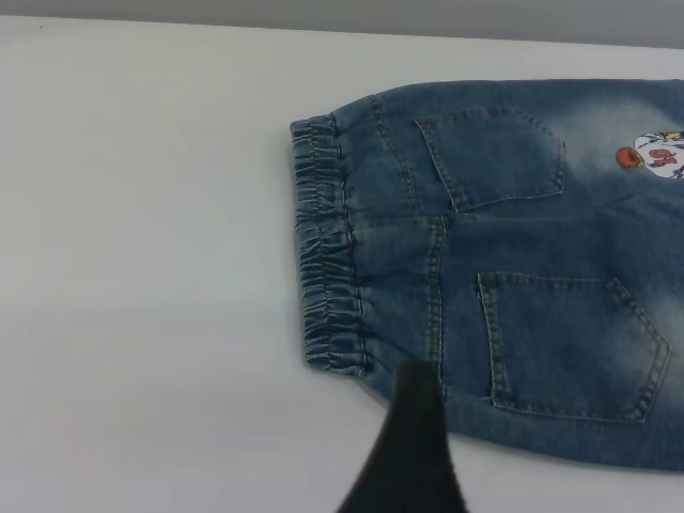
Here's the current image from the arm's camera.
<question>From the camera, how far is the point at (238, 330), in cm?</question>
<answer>Approximately 47.4 centimeters.</answer>
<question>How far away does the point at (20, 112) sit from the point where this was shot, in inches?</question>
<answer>Approximately 22.9 inches.</answer>
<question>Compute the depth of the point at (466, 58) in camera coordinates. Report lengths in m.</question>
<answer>Approximately 0.713 meters.</answer>
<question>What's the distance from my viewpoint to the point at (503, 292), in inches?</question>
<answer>Approximately 19.8 inches.</answer>
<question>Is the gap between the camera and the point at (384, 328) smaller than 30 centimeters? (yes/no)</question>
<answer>No.</answer>
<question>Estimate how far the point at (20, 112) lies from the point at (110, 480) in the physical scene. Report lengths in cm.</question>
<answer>Approximately 35.1 centimeters.</answer>
